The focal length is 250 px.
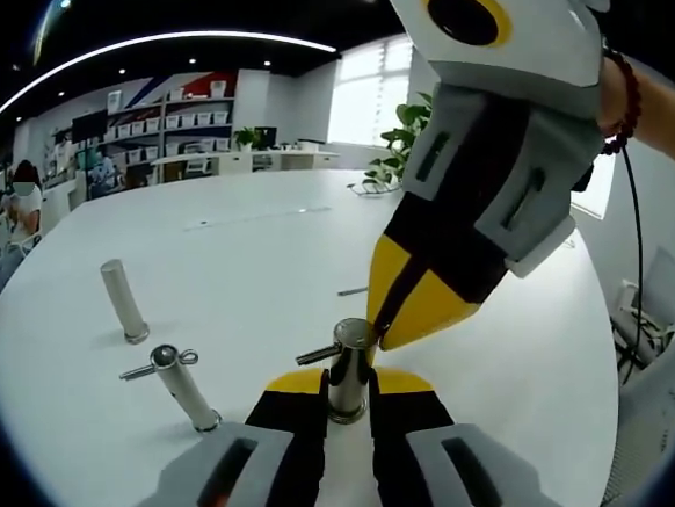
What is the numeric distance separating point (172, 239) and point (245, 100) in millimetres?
5593

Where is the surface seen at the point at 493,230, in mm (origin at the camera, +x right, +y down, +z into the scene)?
(54, -8, 72)

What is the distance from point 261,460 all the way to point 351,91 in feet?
14.66

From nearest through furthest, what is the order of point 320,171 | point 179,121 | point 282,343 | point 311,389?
point 311,389
point 282,343
point 320,171
point 179,121

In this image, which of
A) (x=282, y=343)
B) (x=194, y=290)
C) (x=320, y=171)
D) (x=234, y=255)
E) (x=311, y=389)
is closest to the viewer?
(x=311, y=389)

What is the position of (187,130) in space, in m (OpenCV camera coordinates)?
(-3.074, -2.530, 3.873)

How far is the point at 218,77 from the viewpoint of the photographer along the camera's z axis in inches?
152.81

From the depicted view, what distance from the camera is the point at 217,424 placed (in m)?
0.10

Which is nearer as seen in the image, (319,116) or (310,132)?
(319,116)

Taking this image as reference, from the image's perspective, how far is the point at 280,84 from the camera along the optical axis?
4.67 m

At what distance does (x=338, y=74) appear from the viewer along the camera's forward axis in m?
3.71

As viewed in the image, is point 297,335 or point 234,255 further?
point 234,255

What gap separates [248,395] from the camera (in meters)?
0.13

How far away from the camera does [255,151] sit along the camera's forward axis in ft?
9.51

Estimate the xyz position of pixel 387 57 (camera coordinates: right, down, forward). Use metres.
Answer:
(0.723, -2.918, 2.728)

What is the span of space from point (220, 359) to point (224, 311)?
0.06 m

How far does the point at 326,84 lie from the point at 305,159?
2.09 metres

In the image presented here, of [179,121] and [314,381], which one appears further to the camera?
[179,121]

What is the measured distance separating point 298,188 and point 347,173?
519mm

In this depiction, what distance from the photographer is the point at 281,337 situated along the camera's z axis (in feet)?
0.58

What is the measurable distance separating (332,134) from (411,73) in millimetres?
1998

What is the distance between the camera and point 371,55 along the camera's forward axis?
2963 millimetres

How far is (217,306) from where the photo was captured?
19.8cm
